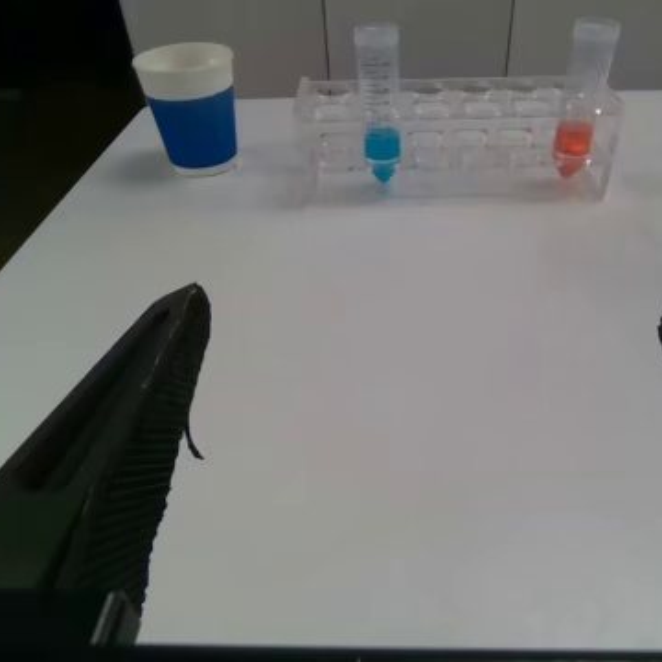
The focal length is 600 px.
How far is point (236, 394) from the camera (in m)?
0.314
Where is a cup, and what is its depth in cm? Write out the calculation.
Location: (195, 111)
Opposite edges: (182, 45), (188, 175)
Apparent span = sqrt((188 - 182)**2 + (175 - 45)**2) = 130 px
Real span ~ 10.7 cm
Distance from the camera = focal length * real span / apparent span = 600 * 10.7 / 130 = 49.4 cm
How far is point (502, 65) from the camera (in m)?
1.321
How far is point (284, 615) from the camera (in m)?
0.226
